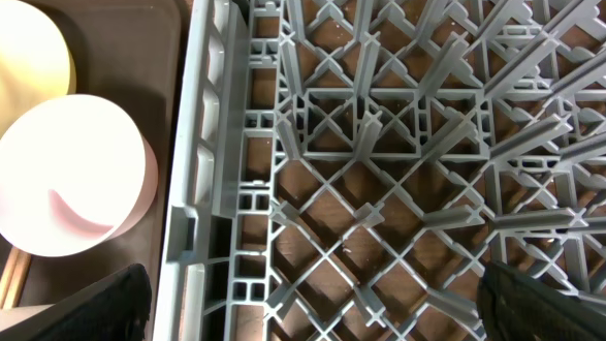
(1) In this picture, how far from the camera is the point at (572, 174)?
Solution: Looks like 25.1 cm.
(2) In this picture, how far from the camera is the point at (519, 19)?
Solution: Looks like 28.2 cm.
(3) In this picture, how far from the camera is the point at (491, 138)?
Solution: Looks like 26.3 cm.
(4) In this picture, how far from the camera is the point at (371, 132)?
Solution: Looks like 20.3 cm.
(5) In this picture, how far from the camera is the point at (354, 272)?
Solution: Looks like 26.5 cm.
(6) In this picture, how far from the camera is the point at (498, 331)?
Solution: Looks like 8.6 cm.
